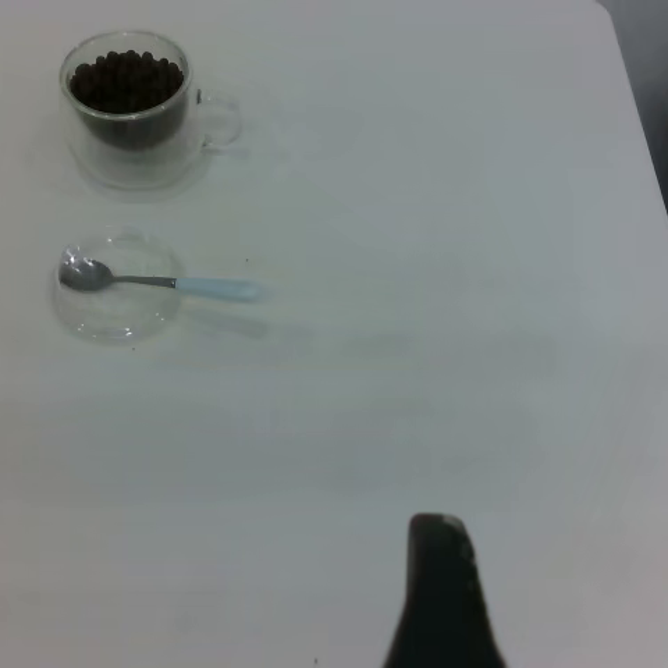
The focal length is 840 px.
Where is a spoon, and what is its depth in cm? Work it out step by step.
Pixel: (85, 274)
Endpoints: (60, 271), (254, 299)
Span in pixels = √((254 - 60)² + (299 - 271)²) = 196 px
Real span ≈ 13.0 cm
Distance from the camera = focal length · real span / span in pixels = 840 · 13.0 / 196 = 55.7 cm
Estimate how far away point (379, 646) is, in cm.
45.0
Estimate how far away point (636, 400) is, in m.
0.531
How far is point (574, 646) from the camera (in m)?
0.452
